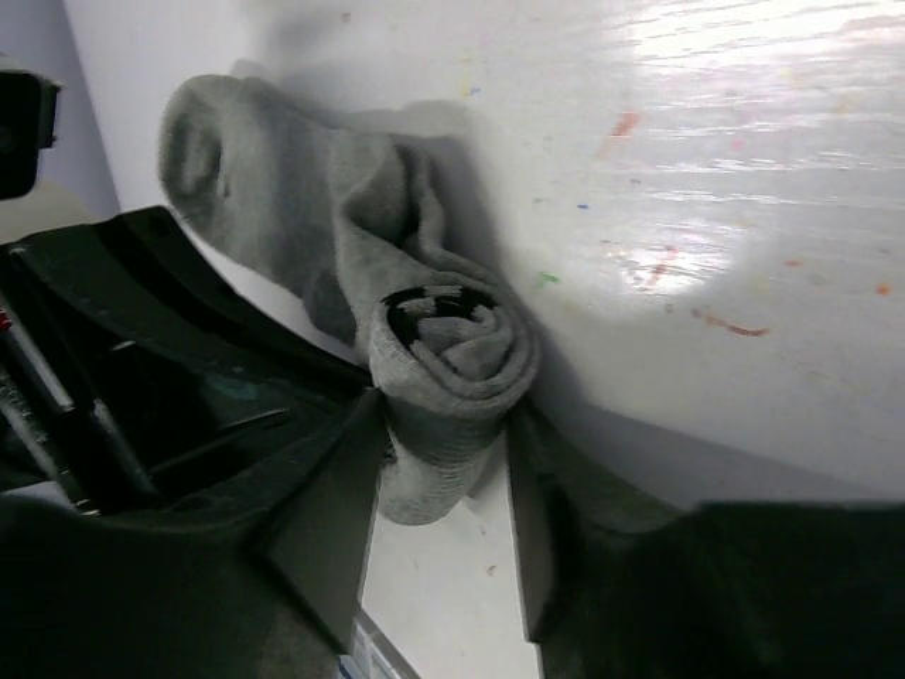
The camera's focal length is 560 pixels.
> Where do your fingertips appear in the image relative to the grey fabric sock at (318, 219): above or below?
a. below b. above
a.
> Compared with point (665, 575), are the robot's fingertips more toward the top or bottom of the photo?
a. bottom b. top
b.
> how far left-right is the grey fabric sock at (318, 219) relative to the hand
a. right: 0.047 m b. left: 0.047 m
b.
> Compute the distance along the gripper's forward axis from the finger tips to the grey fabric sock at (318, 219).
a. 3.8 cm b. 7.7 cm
b.
